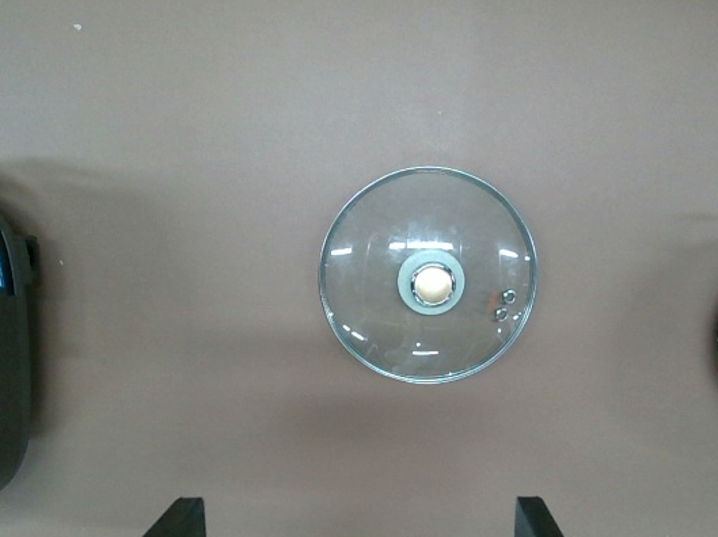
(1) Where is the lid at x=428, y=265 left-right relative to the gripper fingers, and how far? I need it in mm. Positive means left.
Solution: -44
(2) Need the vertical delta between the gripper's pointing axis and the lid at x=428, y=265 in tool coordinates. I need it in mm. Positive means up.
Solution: +76
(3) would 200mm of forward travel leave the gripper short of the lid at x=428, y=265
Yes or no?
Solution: Yes
